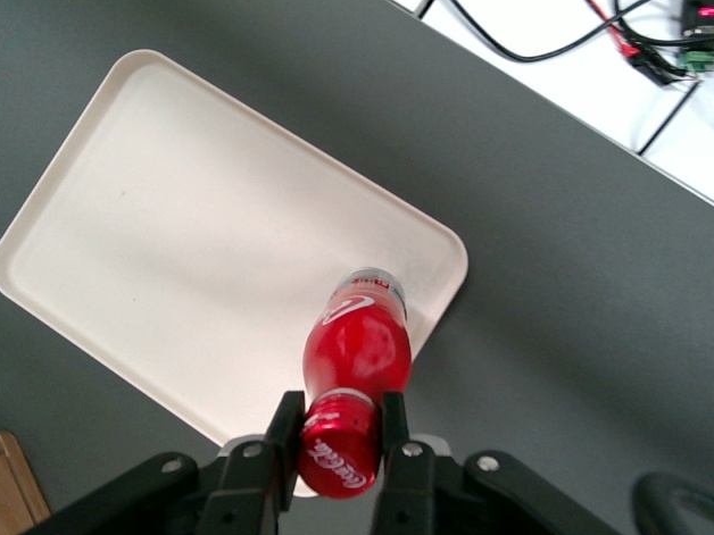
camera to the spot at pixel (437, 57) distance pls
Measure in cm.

39.5cm.

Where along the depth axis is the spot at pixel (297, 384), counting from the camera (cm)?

39.2cm.

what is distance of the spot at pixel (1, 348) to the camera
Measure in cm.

41.4cm.

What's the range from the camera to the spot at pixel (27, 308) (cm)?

41.2cm.

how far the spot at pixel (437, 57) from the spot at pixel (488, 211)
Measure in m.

0.149m.

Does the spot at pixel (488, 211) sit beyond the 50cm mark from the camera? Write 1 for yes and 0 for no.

0

